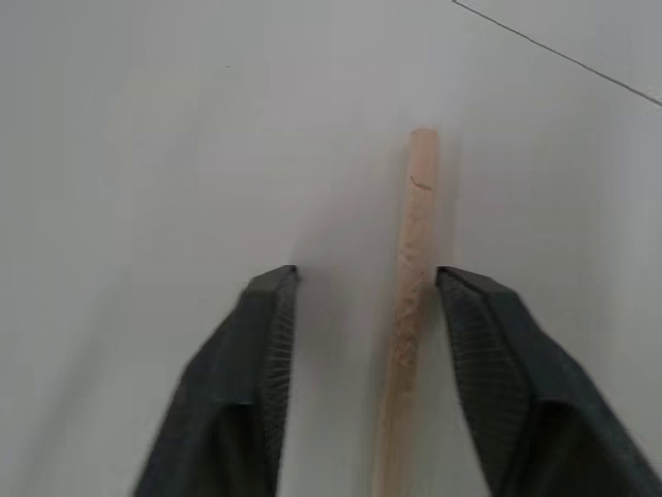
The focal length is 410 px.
Quick one: depth of the spot at pixel (448, 282)? Approximately 10.0 cm
Can you tell how far the spot at pixel (126, 261) is from the camera? Approximately 10.3 cm
How far is the spot at pixel (434, 138) to the spot at pixel (82, 367)? Approximately 10.7 cm
